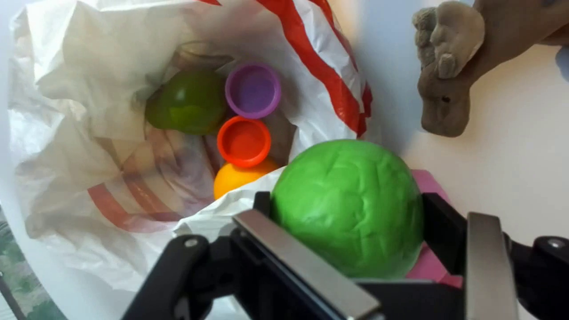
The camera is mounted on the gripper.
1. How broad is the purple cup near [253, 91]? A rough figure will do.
Approximately 50 mm
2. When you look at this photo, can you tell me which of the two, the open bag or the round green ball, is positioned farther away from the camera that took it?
The open bag
